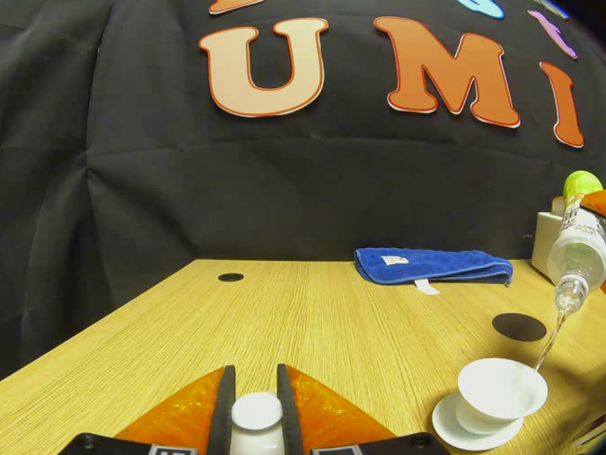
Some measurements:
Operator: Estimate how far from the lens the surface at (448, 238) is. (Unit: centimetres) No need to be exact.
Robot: The depth is 67 centimetres.
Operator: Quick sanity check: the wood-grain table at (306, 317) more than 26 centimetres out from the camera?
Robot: yes
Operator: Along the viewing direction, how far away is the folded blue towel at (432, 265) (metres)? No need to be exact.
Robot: It's roughly 0.58 metres from the lens.
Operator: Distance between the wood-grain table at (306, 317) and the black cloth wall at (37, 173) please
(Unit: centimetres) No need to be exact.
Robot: 64 centimetres or so.
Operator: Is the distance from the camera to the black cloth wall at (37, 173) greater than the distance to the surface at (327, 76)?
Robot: no
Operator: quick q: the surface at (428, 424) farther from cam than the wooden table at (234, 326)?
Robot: no
